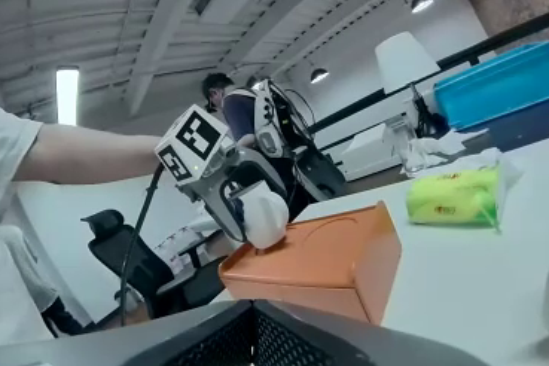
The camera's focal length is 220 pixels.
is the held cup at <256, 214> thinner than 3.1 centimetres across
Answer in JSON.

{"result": false}

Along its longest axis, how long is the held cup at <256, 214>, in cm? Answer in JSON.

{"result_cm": 9.5}

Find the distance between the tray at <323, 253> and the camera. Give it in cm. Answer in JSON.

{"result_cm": 25.8}

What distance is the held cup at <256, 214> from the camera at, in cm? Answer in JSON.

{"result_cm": 32.0}

